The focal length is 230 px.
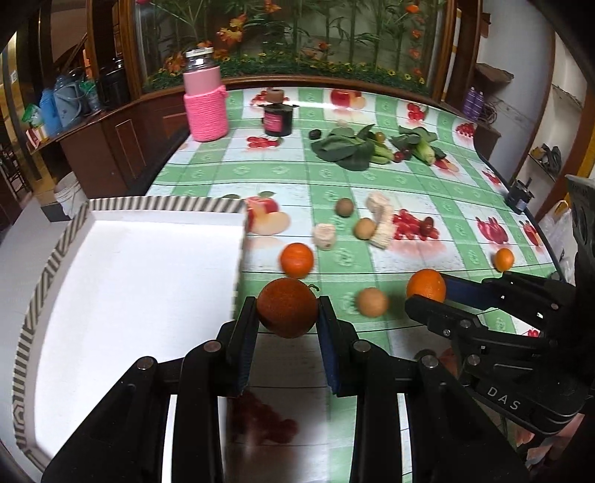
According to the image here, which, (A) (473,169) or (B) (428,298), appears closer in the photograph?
(B) (428,298)

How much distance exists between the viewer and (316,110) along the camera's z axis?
47.9cm

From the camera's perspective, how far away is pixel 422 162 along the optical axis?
1.246 ft

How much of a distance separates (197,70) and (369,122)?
402 millimetres

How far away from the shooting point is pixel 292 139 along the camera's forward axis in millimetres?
400

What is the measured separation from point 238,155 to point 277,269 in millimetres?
231

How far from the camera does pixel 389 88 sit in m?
0.992

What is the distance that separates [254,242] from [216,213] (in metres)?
0.050

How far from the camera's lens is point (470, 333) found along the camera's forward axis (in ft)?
0.272

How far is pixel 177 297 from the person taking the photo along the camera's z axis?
7.33 inches

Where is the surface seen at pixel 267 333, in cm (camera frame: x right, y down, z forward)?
(-1.6, 7.4, 17.7)

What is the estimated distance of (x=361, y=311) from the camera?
18.2 cm

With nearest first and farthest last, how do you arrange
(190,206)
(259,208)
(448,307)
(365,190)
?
(448,307), (190,206), (259,208), (365,190)

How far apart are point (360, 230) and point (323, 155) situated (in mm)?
176

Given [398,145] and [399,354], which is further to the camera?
[398,145]

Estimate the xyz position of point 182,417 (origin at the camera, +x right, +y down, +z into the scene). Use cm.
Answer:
(-2.9, 4.7, 4.4)

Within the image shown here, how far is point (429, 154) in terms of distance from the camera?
0.359 m

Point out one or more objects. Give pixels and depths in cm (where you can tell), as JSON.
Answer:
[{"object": "flower mural", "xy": [297, 33]}, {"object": "dark orange", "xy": [287, 307], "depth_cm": 10.2}, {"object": "tray", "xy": [238, 260], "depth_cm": 18.4}]
